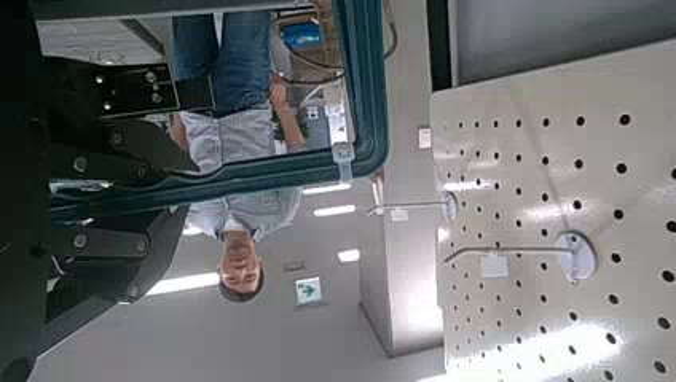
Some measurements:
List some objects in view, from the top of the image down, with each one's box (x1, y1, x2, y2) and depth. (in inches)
1. blue box: [281, 22, 324, 49]; 85.3 in
2. white pegboard: [432, 41, 676, 382]; 8.9 in
3. metal pegboard hook: [367, 191, 458, 223]; 16.3 in
4. metal pegboard hook: [443, 231, 598, 285]; 9.6 in
5. green exit sign: [295, 277, 324, 306]; 137.5 in

